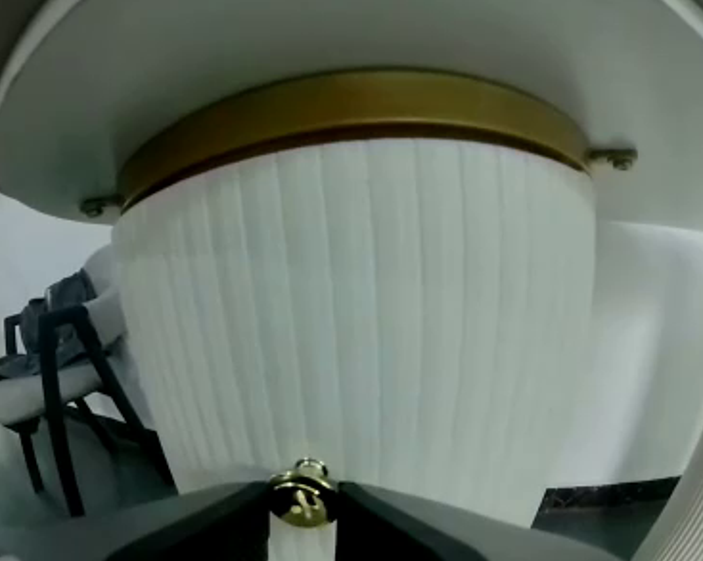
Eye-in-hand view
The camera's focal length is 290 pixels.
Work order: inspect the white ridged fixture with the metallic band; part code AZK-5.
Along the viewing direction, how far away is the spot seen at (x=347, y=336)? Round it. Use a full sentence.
From the viewpoint of this photo, the spot seen at (x=347, y=336) is 4 in away.
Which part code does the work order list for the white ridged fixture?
The work order lists part code AZK-5.
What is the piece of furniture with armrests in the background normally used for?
It is normally used for sitting on.
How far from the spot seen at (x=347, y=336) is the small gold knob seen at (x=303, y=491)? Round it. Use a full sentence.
Going straight from the small gold knob seen at (x=303, y=491) to the spot seen at (x=347, y=336) covers 2 in.
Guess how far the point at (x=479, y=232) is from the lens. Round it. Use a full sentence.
The distance from the camera to the point at (x=479, y=232) is 3 in.
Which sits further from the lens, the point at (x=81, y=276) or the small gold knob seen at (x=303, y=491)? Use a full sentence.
As for the small gold knob seen at (x=303, y=491) and the point at (x=81, y=276), the farther away is the point at (x=81, y=276).
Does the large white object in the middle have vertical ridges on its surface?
Yes, its surface is lined with vertical ridges.
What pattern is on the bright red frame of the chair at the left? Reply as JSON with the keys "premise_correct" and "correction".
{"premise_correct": false, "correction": "The chair's frame is black, not bright red."}
